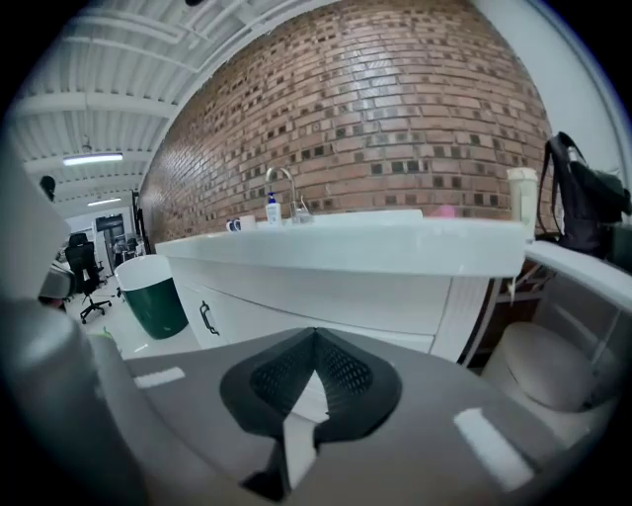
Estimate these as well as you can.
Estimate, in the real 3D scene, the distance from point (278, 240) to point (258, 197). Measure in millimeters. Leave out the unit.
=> 754
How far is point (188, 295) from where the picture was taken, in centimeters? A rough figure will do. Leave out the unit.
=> 48
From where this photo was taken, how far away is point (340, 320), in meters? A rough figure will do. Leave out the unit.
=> 0.20
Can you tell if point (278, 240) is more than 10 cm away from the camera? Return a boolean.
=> true
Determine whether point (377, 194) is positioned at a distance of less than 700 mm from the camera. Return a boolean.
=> true
